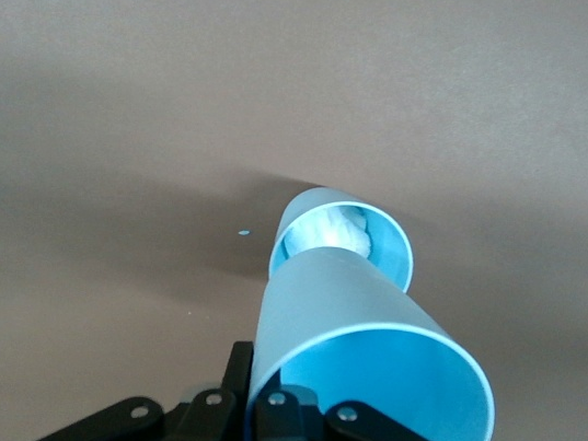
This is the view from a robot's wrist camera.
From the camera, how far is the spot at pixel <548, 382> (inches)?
13.9 in.
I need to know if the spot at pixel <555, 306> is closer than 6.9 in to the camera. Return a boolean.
False
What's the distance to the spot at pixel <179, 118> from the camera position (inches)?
10.8 in.
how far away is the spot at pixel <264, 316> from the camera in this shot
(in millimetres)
172 mm.
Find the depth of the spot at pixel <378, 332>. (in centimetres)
20.5 cm.
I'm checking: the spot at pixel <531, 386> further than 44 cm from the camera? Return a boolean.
False
